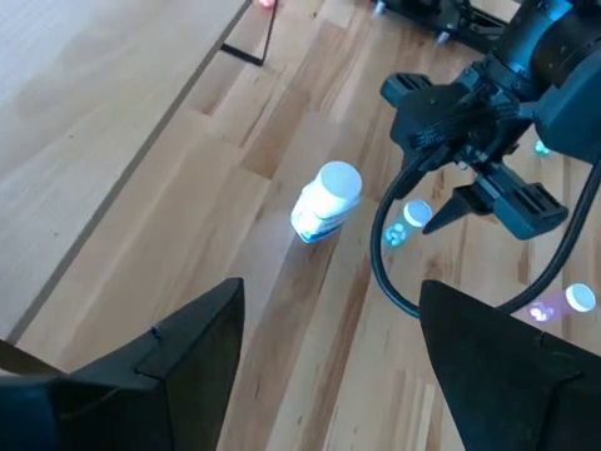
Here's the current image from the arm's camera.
the white bottle located at (x=329, y=194) real width ... 4.8 cm
line length the pink bottle located at (x=557, y=305) to the white bottle located at (x=329, y=194) ... 26.4 cm
depth of the white cap located at (x=580, y=295) ... 38.6 cm
